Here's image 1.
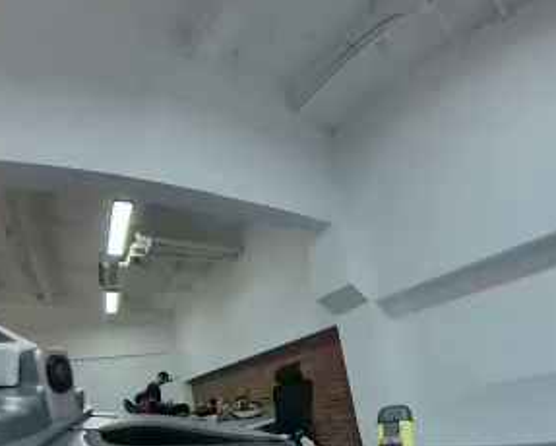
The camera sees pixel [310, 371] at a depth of 2.75 metres.
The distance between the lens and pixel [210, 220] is 4.32 metres.
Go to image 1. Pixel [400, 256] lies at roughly 1.86 metres from the camera.
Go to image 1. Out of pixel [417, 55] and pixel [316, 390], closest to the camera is pixel [417, 55].
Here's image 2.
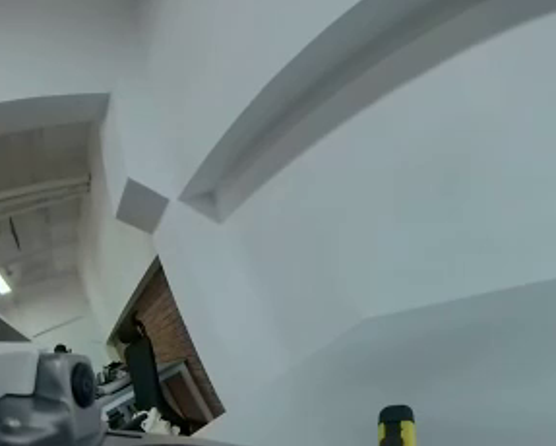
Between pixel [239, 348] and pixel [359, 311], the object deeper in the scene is pixel [239, 348].
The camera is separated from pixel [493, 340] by 0.33 metres.
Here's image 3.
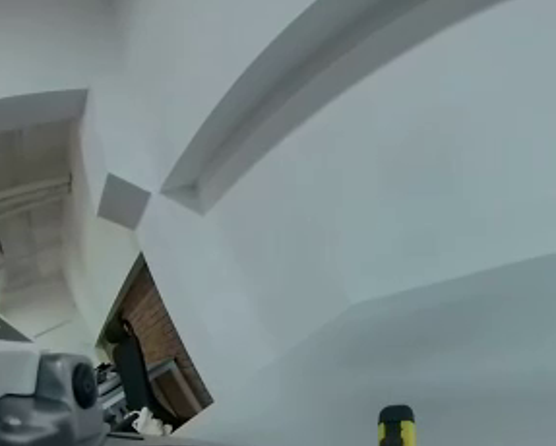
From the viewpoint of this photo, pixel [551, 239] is 0.45 metres away.
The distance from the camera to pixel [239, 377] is 1.25 metres.
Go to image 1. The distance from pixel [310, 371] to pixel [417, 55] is 2.98 metres.
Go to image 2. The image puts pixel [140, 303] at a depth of 3.03 metres.
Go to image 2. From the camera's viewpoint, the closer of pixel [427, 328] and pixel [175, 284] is pixel [427, 328].
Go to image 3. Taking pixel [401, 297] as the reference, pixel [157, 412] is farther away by 0.98 metres.
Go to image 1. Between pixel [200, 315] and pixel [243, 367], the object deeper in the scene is pixel [200, 315].
